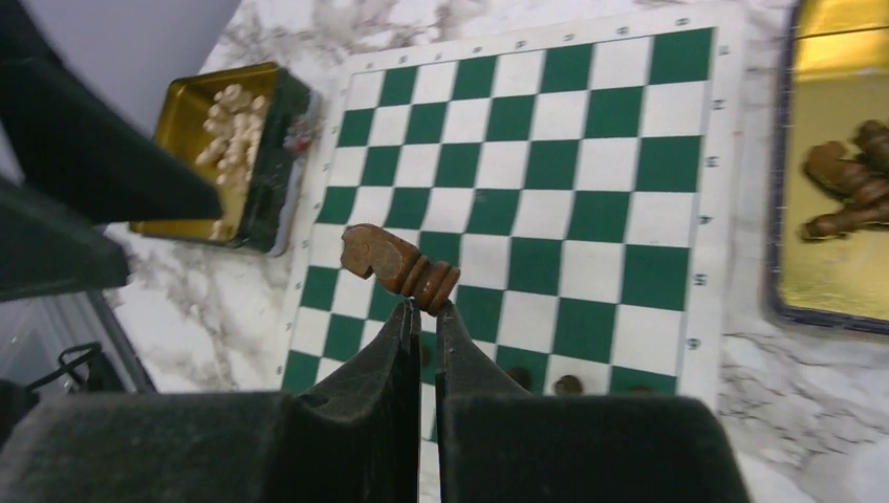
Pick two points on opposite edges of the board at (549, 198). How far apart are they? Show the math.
Actual size: about 34.0 cm
Edges: (302, 190), (730, 204)
Size in the image = sqrt((730 - 302)^2 + (204 - 190)^2) = 428 px
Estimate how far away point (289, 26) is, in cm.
49.3
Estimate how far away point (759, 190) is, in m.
0.257
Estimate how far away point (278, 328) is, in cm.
40.3
